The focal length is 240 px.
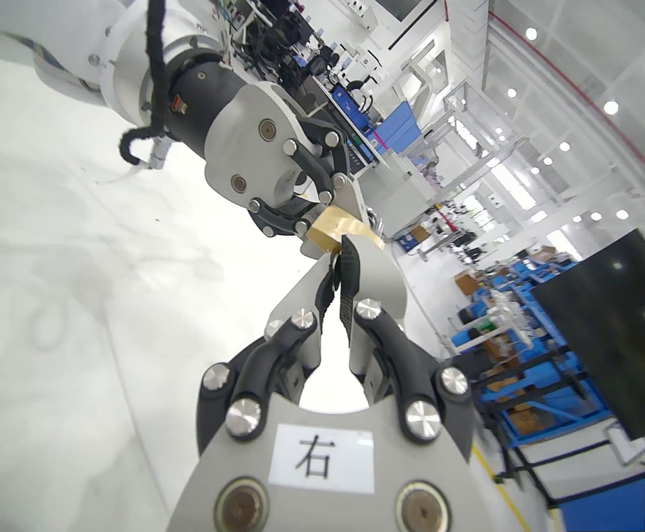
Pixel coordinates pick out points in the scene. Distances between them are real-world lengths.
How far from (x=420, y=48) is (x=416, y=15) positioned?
2.095 feet

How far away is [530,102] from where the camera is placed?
184.16 inches

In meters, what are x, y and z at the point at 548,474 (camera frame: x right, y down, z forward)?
(2.237, 2.183, 2.085)

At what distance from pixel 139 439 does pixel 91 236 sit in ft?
0.684

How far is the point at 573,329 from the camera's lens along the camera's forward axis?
58.55 inches

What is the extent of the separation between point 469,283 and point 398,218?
303.6 cm

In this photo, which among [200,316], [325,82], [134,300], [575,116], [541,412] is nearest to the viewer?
[134,300]

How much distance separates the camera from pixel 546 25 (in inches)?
131.55

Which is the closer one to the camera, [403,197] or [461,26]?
[403,197]

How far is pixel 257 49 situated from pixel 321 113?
1.695 m

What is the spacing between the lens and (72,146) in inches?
11.03

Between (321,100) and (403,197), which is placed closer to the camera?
(403,197)

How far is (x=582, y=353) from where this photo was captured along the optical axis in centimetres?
144.1

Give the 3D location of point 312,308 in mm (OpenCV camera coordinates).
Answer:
(-4, 21, 95)

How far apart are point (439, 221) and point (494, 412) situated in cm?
271.9

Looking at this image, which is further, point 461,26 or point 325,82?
point 461,26

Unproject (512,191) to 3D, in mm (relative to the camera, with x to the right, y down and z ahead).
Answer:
(4326, -1469, 5321)

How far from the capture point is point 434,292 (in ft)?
12.304

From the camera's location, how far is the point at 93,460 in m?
0.159

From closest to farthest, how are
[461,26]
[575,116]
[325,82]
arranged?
[325,82], [575,116], [461,26]

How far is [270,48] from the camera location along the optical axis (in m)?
3.561

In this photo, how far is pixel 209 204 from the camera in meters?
0.394

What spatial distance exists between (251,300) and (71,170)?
10.76 inches
